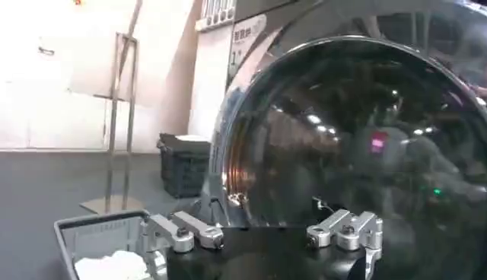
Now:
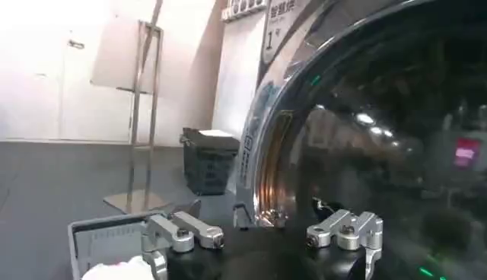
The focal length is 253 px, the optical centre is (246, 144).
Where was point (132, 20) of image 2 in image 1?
[110, 32]
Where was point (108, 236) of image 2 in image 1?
[92, 232]
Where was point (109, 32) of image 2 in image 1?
[87, 42]
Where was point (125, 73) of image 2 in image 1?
[102, 81]
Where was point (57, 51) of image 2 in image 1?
[27, 58]
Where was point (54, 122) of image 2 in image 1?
[24, 131]
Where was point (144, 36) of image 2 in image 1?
[121, 46]
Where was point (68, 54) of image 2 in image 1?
[38, 60]
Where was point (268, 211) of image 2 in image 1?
[234, 194]
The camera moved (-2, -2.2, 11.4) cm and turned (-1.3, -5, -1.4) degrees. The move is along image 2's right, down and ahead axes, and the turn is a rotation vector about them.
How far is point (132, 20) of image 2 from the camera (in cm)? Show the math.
Same point in image 1: (110, 32)
Lens distortion: small
Without the rotation = (110, 32) rotated by (1.3, 5, 1.4) degrees = (139, 27)
Disparity in x = 139 − 132 = 7 px, too small to triangulate
Depth ≈ 126.4 cm
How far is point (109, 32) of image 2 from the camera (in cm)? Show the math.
Same point in image 1: (87, 42)
Lens distortion: small
Without the rotation = (87, 42) rotated by (1.3, 5, 1.4) degrees = (117, 37)
Disparity in x = 117 − 109 = 8 px, too small to triangulate
Depth ≈ 121.2 cm
